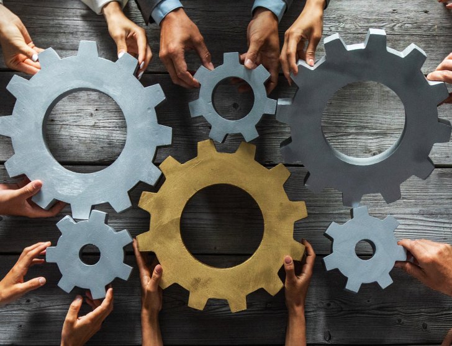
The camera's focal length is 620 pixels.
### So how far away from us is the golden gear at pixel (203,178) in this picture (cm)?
116

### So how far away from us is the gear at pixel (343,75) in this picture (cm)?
109

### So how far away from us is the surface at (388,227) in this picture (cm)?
114

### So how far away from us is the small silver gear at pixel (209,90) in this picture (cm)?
112

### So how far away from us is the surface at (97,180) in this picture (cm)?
113

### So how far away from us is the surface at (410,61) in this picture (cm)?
108

